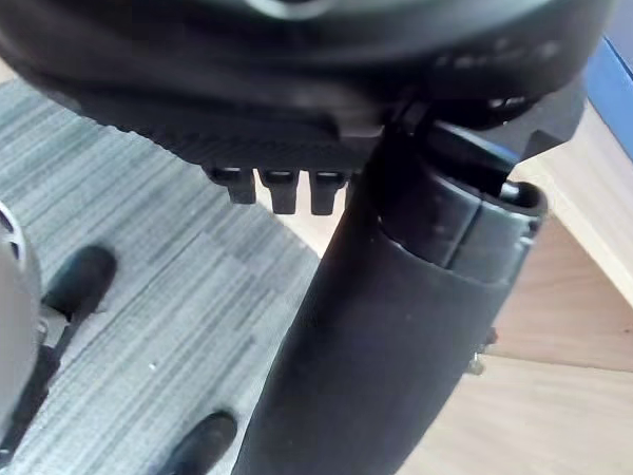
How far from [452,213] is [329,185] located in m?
0.082

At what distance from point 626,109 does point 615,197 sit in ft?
0.283

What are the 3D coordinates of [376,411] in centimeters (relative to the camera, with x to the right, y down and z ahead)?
(1.1, 3.3, 5.7)

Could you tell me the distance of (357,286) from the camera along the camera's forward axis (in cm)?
5.4

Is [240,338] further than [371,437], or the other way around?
[240,338]

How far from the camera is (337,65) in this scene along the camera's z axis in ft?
0.137

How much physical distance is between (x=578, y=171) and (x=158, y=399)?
2.045ft

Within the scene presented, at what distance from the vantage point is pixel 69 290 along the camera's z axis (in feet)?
1.550

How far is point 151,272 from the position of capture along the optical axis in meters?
0.540

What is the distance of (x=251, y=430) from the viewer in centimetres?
7.7

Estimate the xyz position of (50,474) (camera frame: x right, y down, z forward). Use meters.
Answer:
(-0.382, 0.339, 0.432)

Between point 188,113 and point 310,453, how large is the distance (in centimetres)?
6.9

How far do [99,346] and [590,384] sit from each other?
2.285 ft

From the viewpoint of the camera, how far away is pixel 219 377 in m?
0.539

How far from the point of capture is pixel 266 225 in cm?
63.3

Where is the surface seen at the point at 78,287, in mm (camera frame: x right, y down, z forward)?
(-354, 76, 478)

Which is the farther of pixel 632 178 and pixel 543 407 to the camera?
pixel 543 407

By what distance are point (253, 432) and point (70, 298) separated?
526 millimetres

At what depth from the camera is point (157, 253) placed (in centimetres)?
55.1

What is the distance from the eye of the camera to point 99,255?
511 millimetres

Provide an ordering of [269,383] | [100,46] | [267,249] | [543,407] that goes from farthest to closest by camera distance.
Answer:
[267,249] > [543,407] > [269,383] > [100,46]

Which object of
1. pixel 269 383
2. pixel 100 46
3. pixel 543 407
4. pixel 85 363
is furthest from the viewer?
pixel 85 363

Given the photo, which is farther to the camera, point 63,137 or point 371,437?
point 63,137
